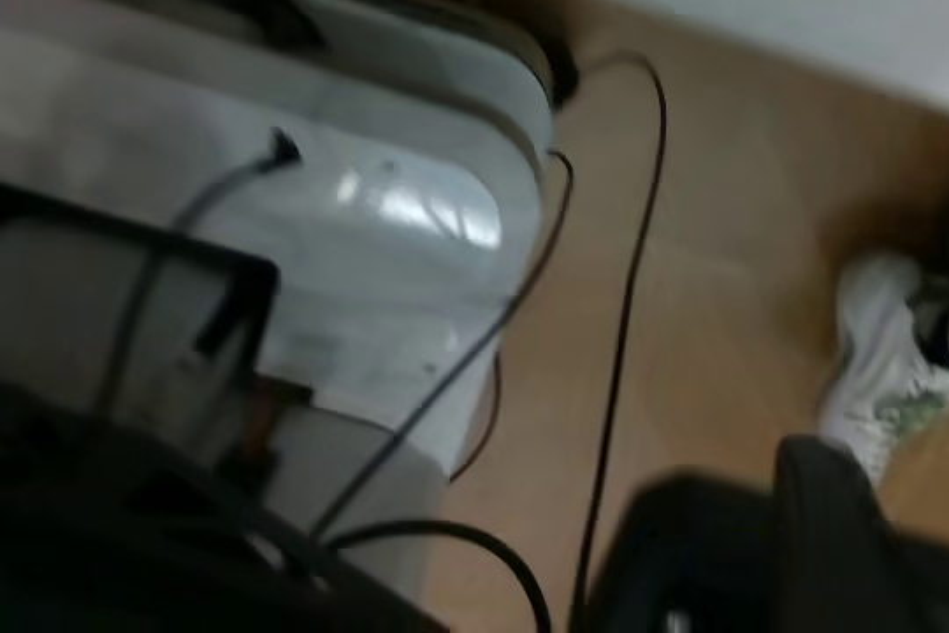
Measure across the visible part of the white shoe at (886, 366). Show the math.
Real size ≈ 16.3 cm
Opposite edges: (837, 319), (937, 415)
Size in pixels = √((937 − 837)² + (415 − 319)²) = 139 px
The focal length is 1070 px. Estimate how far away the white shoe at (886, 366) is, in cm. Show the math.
Depth = focal length × real size / size in pixels = 1070 × 16.3 / 139 = 125.5 cm
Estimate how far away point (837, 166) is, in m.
1.270
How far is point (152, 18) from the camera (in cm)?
73.7
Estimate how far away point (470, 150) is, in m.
0.742
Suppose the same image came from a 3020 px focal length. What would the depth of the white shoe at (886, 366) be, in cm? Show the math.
Depth = focal length × real size / size in pixels = 3020 × 16.3 / 139 = 354.1 cm
